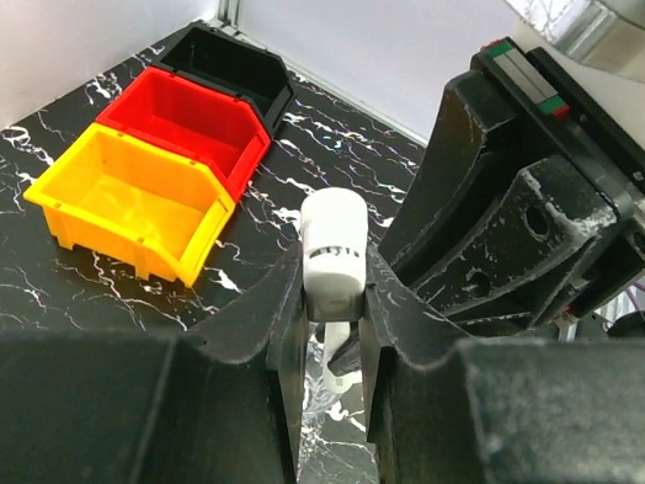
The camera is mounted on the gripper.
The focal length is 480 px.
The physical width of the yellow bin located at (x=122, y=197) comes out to 12.6 centimeters.
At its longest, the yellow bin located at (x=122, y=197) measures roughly 18.4 centimeters.
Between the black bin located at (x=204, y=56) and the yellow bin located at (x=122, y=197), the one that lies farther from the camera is the black bin.
